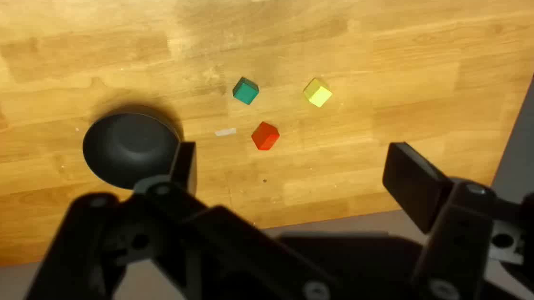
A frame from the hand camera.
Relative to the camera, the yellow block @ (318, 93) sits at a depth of 62 cm.
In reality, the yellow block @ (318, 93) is 4 cm wide.
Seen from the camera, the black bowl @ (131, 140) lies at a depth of 67 cm.
